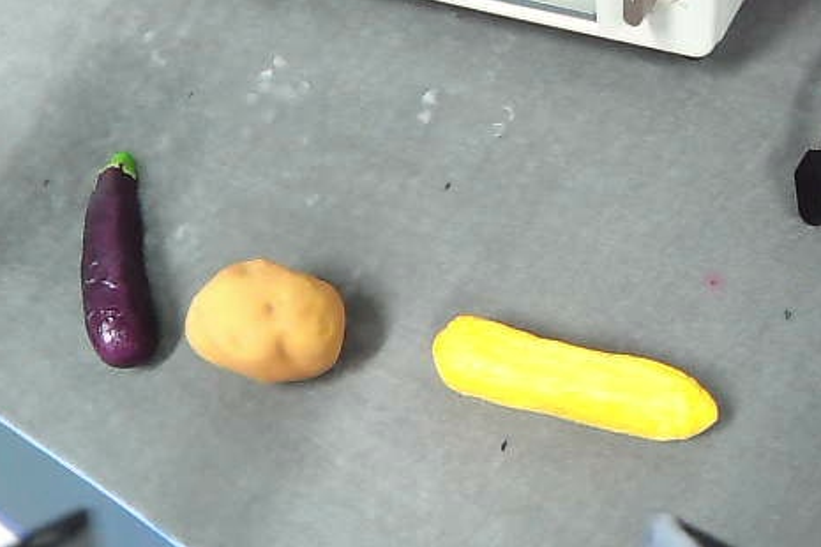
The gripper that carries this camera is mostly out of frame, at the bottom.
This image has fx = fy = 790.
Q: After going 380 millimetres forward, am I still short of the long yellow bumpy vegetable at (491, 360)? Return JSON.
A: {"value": false}
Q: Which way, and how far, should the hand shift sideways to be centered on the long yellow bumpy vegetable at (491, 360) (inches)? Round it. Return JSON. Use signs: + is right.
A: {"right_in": 2}
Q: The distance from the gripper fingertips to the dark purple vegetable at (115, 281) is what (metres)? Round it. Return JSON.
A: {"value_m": 0.38}
